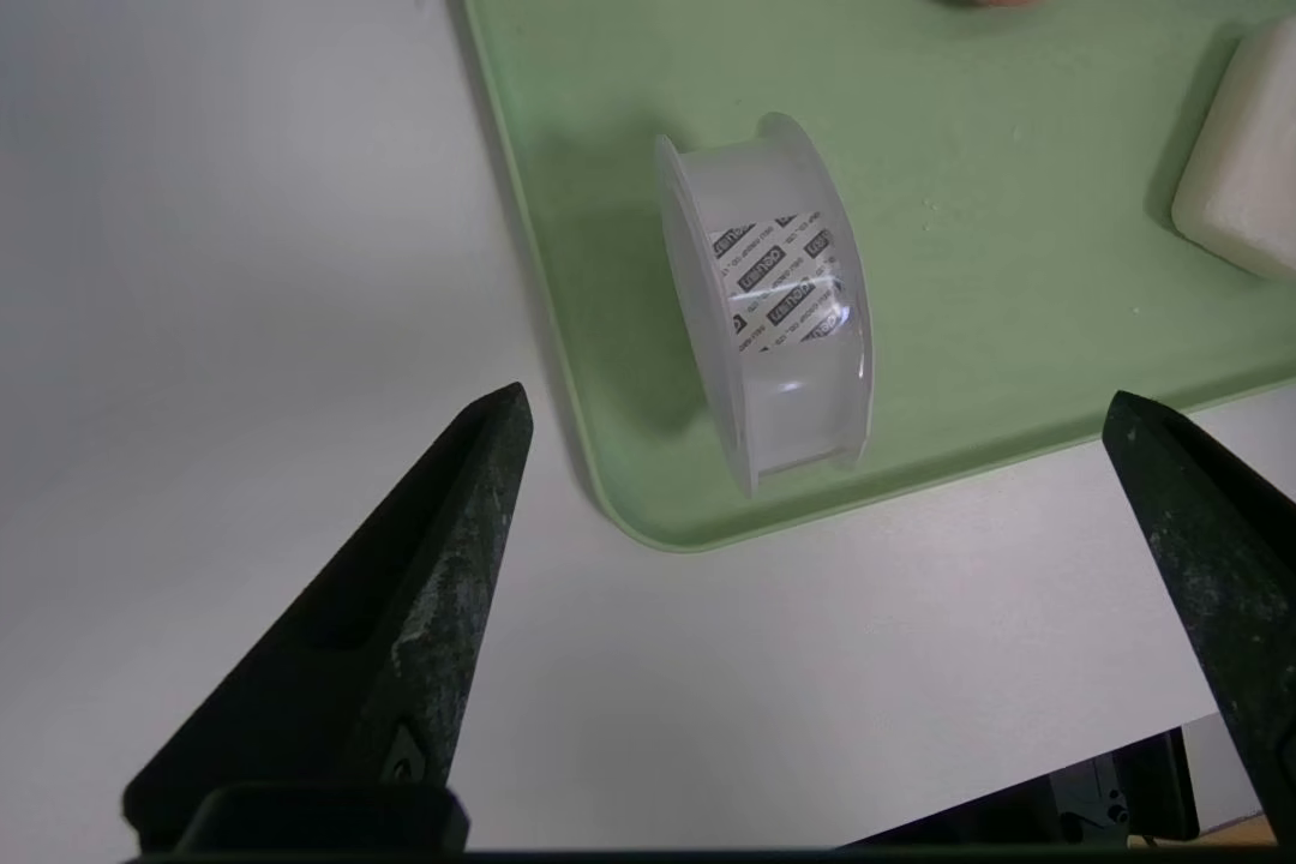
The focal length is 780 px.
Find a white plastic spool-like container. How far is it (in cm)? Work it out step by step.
Pixel: (755, 223)
Edge pixels: (734, 144), (817, 459)
Size in the image = √((817 - 734)² + (459 - 144)²) = 326 px
Physical size ≈ 8.2 cm
Depth = focal length × physical size / size in the image = 780 × 8.2 / 326 = 19.6 cm
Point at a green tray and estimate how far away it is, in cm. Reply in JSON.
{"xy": [1001, 121], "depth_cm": 29.3}
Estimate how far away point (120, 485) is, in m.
0.251
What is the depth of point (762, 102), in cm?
27.5
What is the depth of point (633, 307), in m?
0.274
